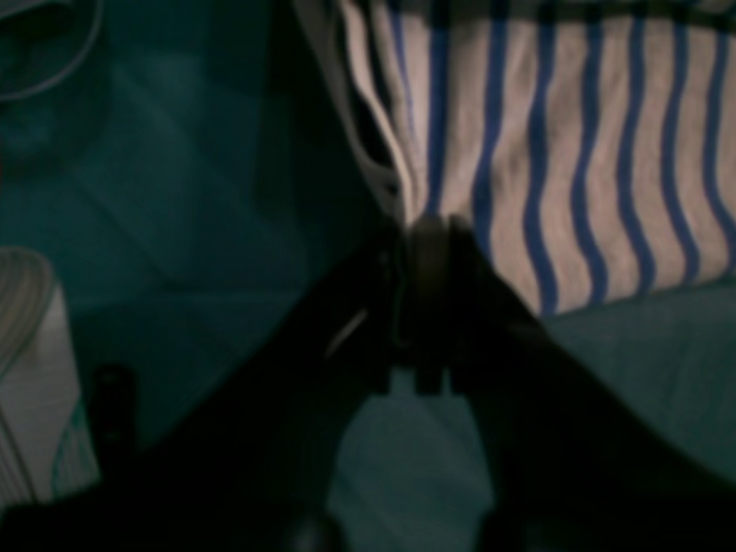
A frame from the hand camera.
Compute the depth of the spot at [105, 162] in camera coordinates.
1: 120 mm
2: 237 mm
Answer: 1
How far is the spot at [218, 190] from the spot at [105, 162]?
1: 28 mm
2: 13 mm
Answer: 1
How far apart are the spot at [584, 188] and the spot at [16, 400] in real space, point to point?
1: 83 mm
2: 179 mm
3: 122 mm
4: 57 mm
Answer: 2
